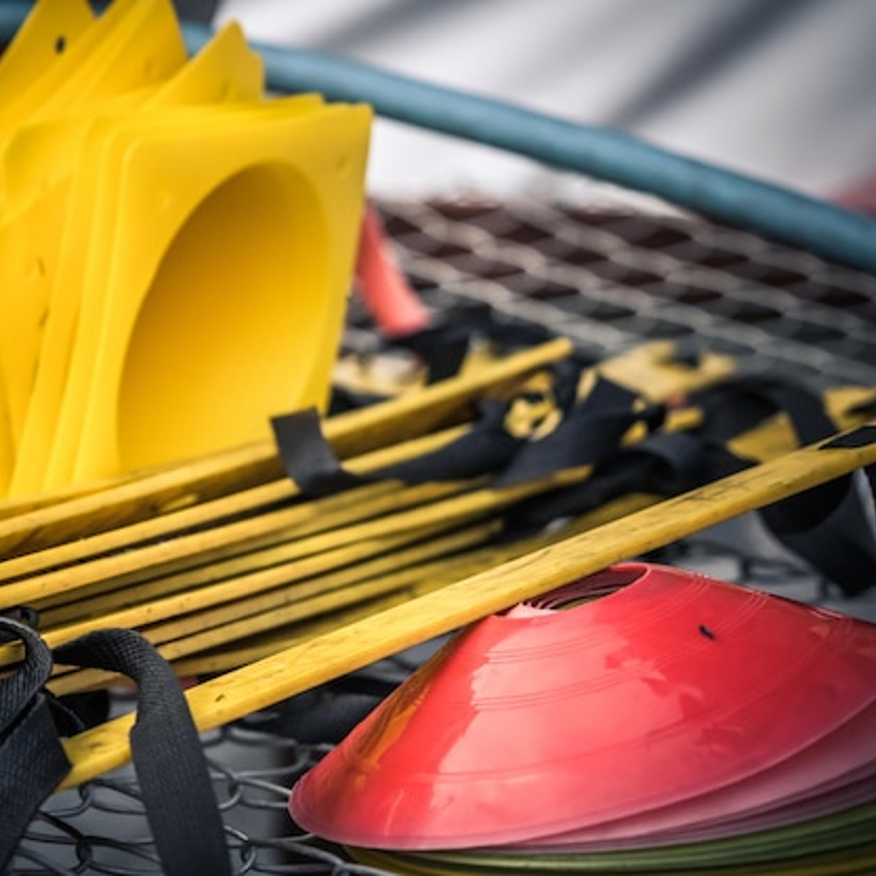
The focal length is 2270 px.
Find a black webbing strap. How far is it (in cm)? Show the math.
Position in the image: (421, 469)
Edges: (282, 459), (522, 446)
Apparent size = sqrt((522 - 282)^2 + (459 - 446)^2) = 240 px
True size: about 10.0 cm
Depth = focal length * true size / apparent size = 2270 * 10.0 / 240 = 94.6 cm
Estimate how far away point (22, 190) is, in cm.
91.5
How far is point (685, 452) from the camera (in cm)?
94.8
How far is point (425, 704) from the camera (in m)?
0.799
